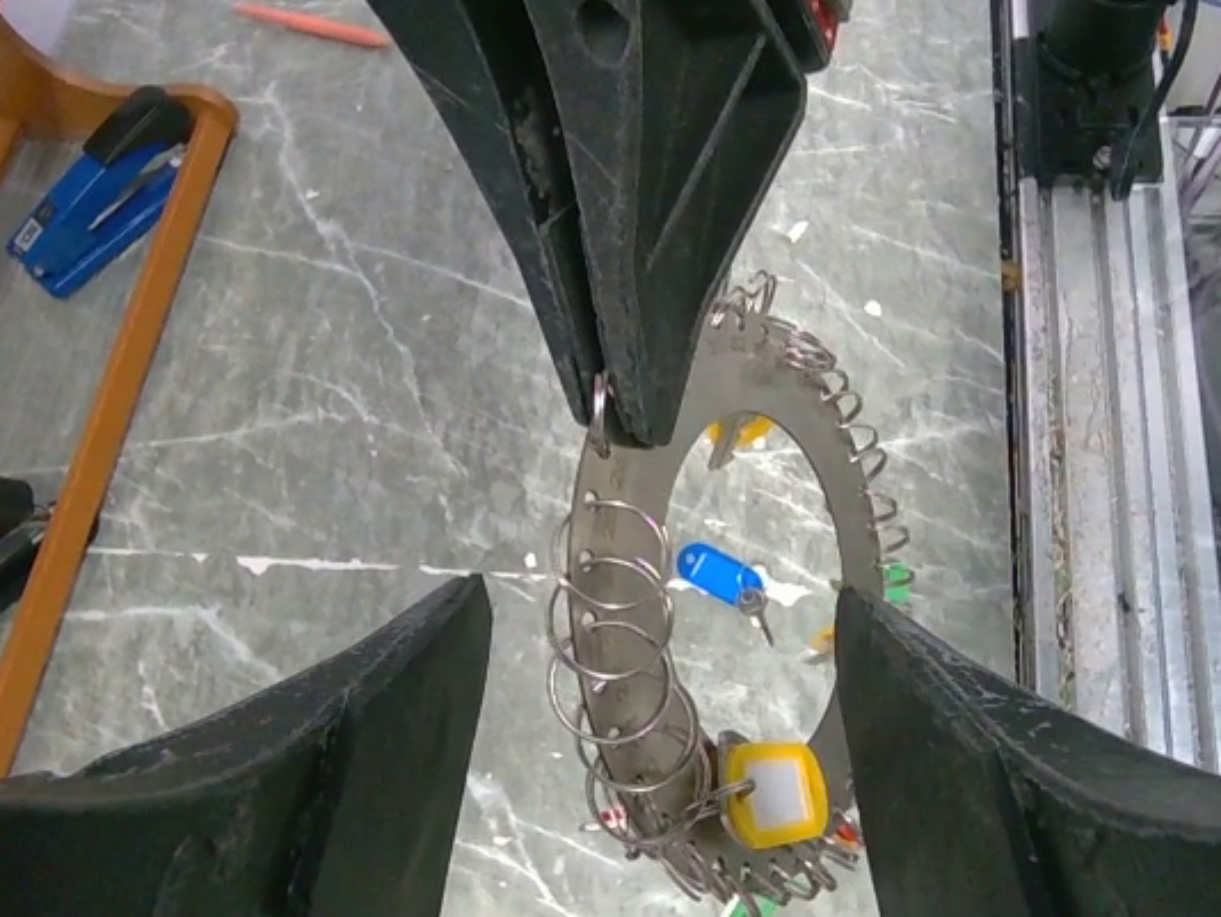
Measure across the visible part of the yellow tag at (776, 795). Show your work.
Physical span ≈ 2.1 cm
Endpoints: (773, 744), (779, 845)
Apparent span = √((779 − 773)² + (845 − 744)²) = 101 px
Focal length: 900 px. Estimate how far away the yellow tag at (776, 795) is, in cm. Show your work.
Distance from the camera = focal length × physical span ÷ apparent span = 900 × 2.1 ÷ 101 = 18.7 cm
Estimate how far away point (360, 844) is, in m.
0.092
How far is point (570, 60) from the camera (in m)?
0.136
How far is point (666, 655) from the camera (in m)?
0.177
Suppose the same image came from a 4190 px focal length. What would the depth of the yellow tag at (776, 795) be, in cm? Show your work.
Distance from the camera = focal length × physical span ÷ apparent span = 4190 × 2.1 ÷ 101 = 87.1 cm
